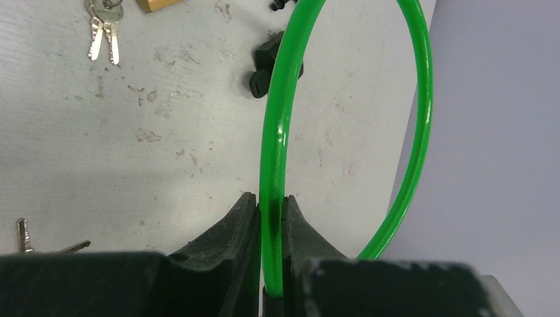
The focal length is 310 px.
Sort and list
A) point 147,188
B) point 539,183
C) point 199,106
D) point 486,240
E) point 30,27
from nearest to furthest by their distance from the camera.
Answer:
1. point 30,27
2. point 147,188
3. point 199,106
4. point 539,183
5. point 486,240

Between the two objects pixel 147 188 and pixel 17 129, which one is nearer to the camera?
pixel 17 129

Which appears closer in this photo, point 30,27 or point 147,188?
point 30,27

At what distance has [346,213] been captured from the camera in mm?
571

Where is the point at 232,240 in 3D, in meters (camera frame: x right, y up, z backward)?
(-0.014, -0.023, -0.087)

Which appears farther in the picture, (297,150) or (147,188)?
(297,150)

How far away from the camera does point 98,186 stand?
22.5 cm

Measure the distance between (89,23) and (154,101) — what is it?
0.218ft

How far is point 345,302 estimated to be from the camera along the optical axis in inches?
1.19

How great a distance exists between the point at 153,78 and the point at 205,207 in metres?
0.133

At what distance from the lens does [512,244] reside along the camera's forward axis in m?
0.641

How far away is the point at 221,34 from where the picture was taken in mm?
283

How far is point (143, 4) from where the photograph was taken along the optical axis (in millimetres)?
219

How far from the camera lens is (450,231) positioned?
71.3cm

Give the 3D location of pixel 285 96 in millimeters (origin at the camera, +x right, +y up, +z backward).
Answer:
(3, 26, -131)

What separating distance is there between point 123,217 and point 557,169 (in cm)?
78.4

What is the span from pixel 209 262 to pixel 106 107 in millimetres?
195

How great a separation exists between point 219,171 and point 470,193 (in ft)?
2.083

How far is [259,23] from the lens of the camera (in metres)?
0.316

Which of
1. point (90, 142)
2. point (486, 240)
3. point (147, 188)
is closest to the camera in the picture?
point (90, 142)

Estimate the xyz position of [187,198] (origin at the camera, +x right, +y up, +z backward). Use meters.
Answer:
(-0.088, -0.038, -0.290)

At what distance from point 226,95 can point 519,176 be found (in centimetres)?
67.1

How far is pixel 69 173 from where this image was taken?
8.23 inches
